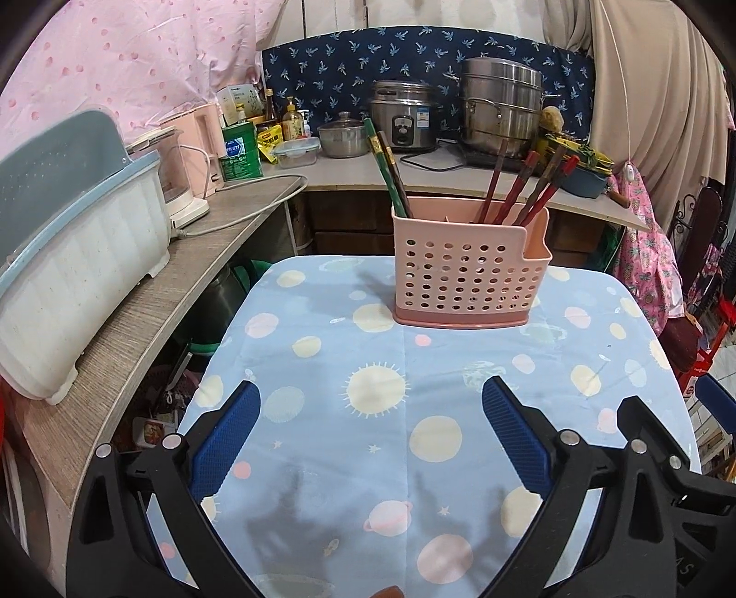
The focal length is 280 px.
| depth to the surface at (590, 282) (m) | 0.395 |
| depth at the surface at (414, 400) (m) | 0.274 |
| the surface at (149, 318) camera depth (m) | 0.294 |
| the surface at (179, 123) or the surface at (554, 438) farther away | surface at (179, 123) |
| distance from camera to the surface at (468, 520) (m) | 0.176 |
